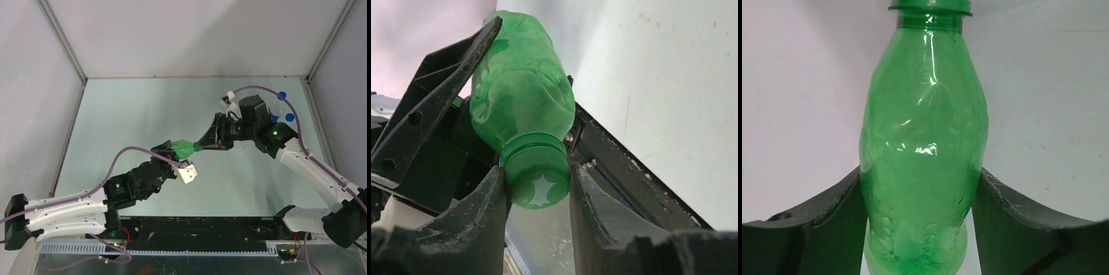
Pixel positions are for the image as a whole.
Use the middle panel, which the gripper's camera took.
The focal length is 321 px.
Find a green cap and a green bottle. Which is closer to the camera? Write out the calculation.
Green cap: pixel (541, 188), depth ≈ 13.9 cm
Green bottle: pixel (520, 97), depth ≈ 16.9 cm
Depths: 13.9 < 16.9
Answer: green cap
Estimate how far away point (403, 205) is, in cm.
21.7
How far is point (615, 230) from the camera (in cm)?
7.2
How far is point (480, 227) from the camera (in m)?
0.082
